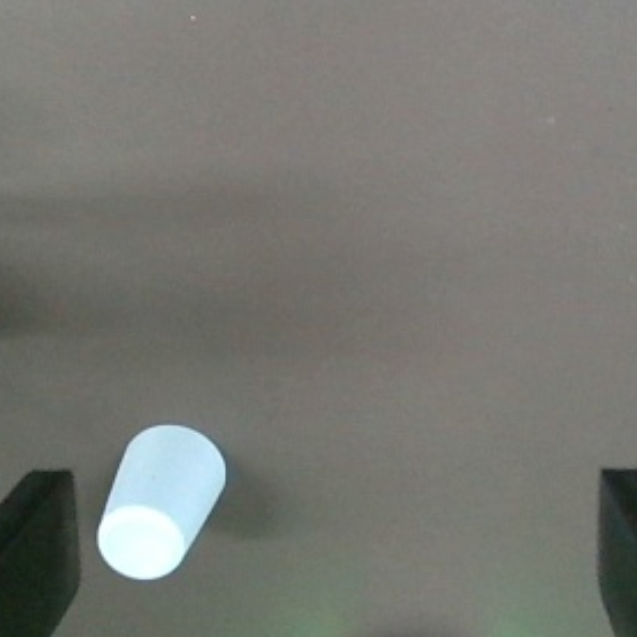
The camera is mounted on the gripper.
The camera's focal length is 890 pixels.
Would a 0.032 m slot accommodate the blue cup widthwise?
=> nope
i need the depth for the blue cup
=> 0.576 m
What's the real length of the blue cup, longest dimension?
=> 0.103 m
